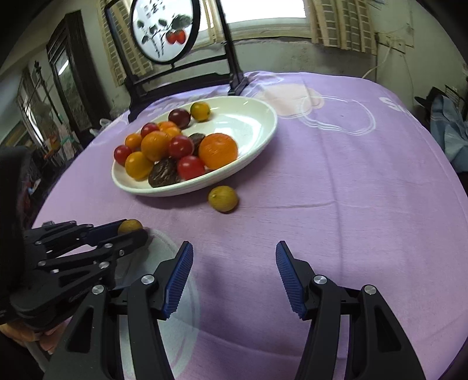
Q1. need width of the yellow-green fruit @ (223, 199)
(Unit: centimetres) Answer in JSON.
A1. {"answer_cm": 2.6}

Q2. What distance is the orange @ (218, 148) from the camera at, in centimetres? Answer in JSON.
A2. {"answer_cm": 18.3}

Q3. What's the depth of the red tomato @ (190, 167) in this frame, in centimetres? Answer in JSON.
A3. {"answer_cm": 18.1}

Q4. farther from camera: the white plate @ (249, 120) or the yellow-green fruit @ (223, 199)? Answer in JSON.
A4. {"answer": "white plate"}

